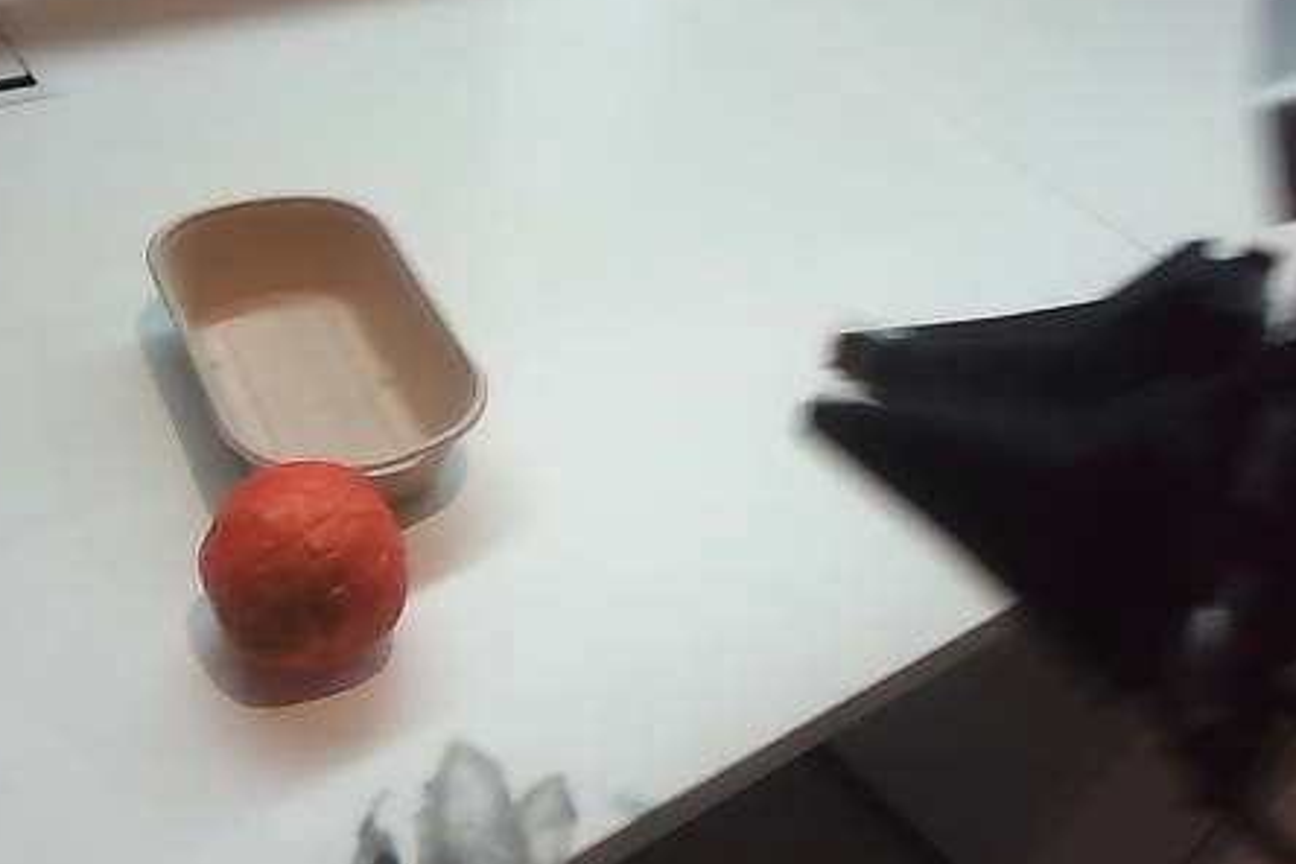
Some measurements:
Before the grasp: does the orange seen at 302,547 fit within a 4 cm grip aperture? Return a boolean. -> false
